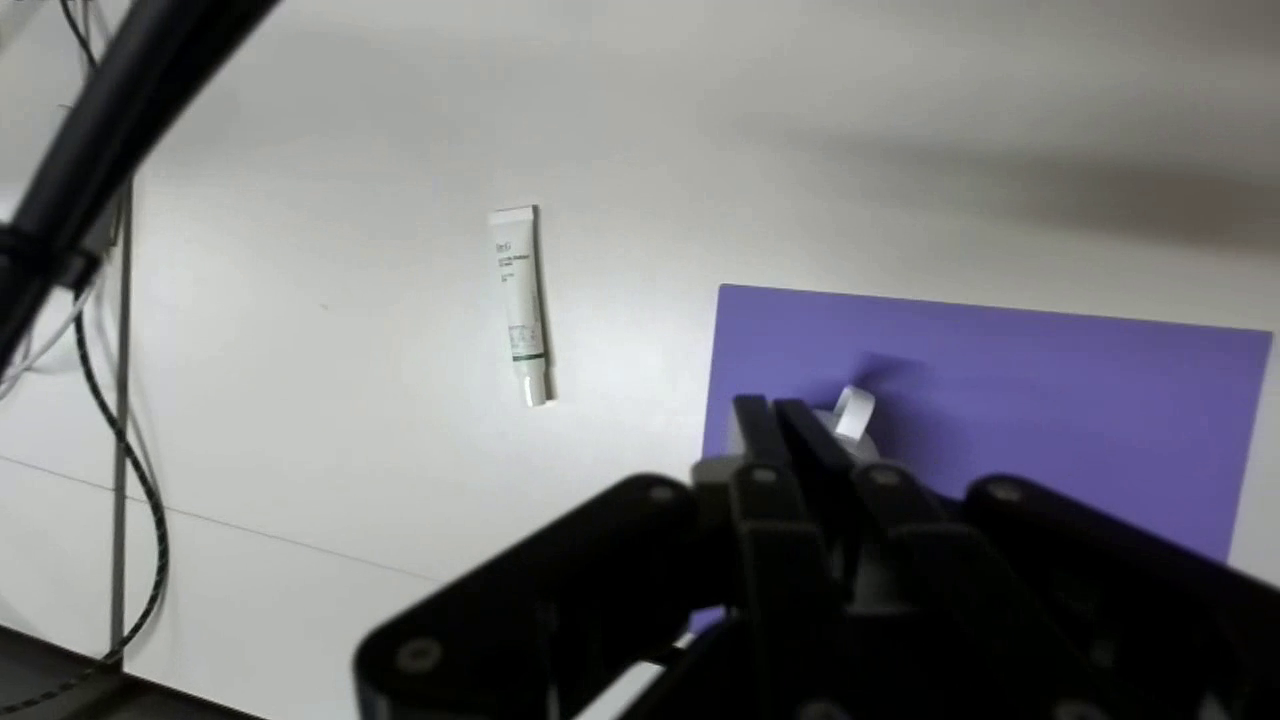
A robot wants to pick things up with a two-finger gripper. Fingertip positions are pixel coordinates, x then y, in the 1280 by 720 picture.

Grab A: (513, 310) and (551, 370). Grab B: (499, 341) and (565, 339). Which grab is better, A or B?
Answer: B

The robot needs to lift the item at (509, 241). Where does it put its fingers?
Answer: [[503, 324], [556, 313]]

